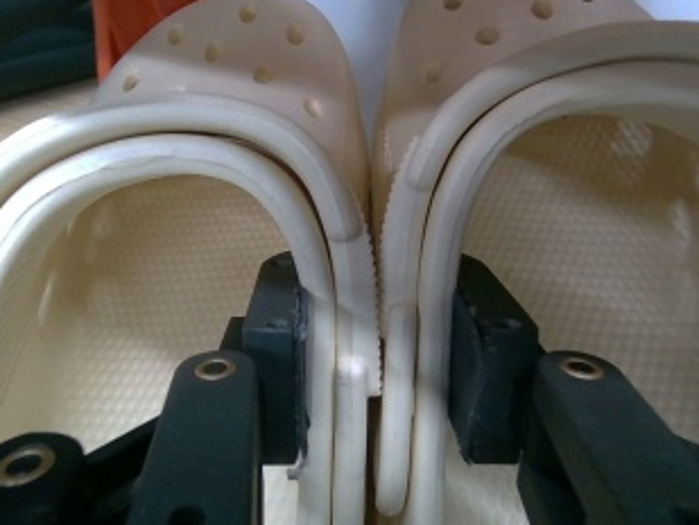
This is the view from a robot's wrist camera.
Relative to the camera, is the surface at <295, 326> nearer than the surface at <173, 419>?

no

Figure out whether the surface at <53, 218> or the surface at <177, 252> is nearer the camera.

surface at <53, 218>

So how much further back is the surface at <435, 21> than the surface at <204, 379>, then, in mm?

85

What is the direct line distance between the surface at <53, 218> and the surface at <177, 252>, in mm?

81

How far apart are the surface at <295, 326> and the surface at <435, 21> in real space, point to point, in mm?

119

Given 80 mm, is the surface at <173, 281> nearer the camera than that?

no

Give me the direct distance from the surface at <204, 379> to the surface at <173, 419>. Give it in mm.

9

